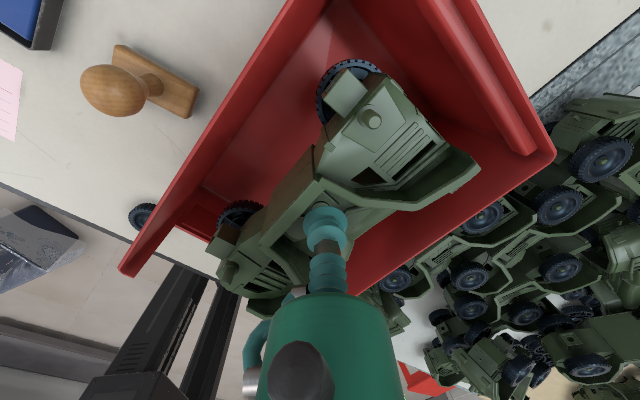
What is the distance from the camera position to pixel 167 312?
2.088 ft

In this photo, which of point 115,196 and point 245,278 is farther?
point 115,196

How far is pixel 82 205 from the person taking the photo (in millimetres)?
263

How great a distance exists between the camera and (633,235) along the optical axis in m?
0.26

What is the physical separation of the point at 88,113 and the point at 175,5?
0.13 m

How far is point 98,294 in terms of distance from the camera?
59.78 inches

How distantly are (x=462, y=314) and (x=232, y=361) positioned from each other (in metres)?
2.44

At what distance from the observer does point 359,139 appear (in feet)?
0.34

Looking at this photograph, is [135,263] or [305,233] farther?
[135,263]

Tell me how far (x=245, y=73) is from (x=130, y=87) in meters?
0.11

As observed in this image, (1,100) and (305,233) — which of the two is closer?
(305,233)

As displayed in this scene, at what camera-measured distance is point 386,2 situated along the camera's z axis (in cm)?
13.5

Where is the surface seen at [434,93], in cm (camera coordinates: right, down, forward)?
(9.6, -8.9, 19.0)

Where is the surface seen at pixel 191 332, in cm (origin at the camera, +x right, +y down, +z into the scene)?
(-102.6, 105.8, 181.5)

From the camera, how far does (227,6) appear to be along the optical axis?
178 mm

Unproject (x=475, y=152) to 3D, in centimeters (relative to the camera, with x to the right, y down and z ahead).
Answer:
(11.3, -3.5, 16.5)

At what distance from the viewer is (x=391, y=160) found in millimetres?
109

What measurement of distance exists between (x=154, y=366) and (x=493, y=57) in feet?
2.56

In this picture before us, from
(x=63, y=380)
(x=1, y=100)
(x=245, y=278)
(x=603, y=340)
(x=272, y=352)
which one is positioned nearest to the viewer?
(x=272, y=352)

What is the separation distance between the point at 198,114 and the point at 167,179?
86 millimetres

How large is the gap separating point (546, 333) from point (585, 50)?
1.196 feet

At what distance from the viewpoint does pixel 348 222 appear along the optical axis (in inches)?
5.12

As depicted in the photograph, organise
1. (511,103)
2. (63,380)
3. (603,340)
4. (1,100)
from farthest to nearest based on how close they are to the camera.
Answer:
(63,380) > (603,340) > (1,100) > (511,103)
